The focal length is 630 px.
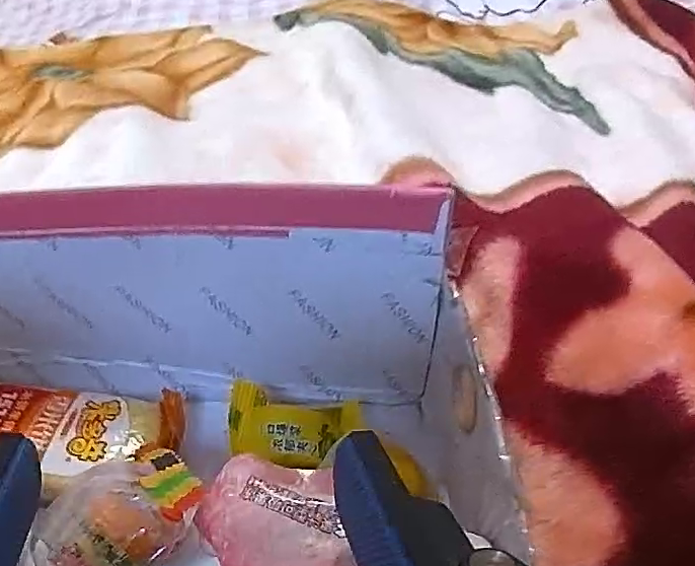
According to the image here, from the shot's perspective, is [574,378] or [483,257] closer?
[574,378]

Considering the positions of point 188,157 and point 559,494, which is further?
point 188,157

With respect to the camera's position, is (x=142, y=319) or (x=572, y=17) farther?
(x=572, y=17)

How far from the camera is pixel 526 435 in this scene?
7.54 inches

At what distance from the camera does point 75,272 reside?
17.5 centimetres

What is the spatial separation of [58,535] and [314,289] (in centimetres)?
9.5

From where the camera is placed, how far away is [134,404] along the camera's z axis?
0.182 metres

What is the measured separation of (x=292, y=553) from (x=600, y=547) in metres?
0.085

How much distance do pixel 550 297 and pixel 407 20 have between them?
0.460m

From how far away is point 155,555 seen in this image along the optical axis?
0.434 feet

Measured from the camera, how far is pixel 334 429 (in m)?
0.184

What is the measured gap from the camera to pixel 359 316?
18.3 centimetres

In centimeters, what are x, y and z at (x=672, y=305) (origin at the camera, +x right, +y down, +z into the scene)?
(11.1, 0.7, 19.1)

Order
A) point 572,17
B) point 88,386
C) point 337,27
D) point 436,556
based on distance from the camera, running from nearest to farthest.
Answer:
point 436,556 → point 88,386 → point 337,27 → point 572,17

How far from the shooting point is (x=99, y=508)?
131 millimetres

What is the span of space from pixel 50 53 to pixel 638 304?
654 millimetres

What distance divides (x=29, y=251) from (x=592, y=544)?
0.183 metres

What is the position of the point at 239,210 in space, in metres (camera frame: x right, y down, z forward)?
(-0.027, -0.019, 0.158)

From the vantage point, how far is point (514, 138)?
0.391 m

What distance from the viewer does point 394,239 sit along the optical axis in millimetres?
162

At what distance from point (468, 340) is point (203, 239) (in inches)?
2.96

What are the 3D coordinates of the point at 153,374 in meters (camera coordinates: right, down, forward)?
(-0.066, 0.032, 0.205)

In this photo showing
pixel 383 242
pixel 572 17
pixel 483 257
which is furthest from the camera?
pixel 572 17
